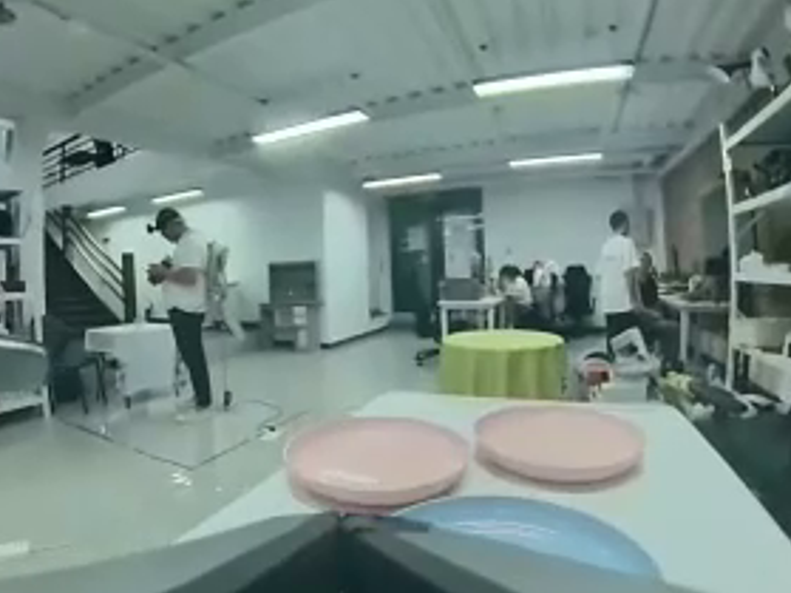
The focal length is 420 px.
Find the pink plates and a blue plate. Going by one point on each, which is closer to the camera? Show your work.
Pink plates: pixel (381, 461), depth ≈ 57.1 cm
Blue plate: pixel (551, 531), depth ≈ 35.6 cm
Comparison: 35.6 < 57.1
Closer: blue plate
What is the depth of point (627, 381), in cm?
212.0
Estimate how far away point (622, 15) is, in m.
2.430
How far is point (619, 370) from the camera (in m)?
2.216
